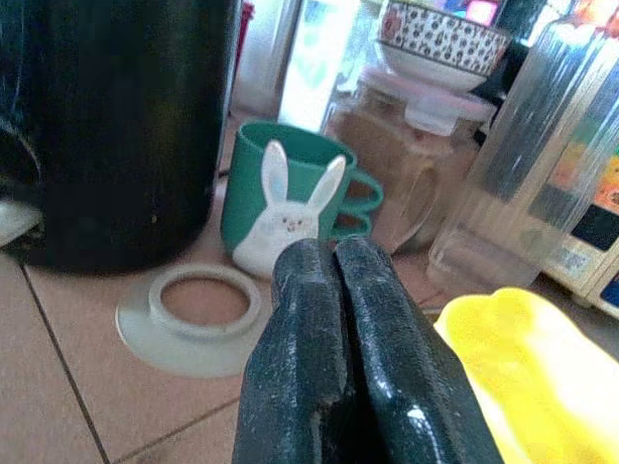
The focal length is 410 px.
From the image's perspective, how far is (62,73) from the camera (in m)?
0.18

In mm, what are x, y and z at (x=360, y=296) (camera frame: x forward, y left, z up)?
(70, -9, -11)

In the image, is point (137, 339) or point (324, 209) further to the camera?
point (324, 209)

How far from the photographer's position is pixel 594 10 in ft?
0.82

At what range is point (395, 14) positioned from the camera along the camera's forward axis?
0.971ft

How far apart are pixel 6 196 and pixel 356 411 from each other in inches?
8.87

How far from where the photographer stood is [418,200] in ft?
1.08

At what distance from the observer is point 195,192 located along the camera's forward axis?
0.844 feet

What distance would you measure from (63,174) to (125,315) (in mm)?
83

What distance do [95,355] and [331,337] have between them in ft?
0.61

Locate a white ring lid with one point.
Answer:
(199, 310)

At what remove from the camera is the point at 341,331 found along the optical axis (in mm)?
64

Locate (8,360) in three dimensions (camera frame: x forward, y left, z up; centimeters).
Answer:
(18.7, 14.2, -6.1)

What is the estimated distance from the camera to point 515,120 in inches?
11.27

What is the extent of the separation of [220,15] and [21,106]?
11.1 cm

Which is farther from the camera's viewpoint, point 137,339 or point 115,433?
point 137,339

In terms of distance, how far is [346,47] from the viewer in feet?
1.17

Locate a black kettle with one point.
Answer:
[103,121]

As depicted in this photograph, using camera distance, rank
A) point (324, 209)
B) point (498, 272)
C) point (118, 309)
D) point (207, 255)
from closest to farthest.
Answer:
point (118, 309), point (324, 209), point (207, 255), point (498, 272)

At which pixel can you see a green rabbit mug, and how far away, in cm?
(284, 208), 24.9 cm
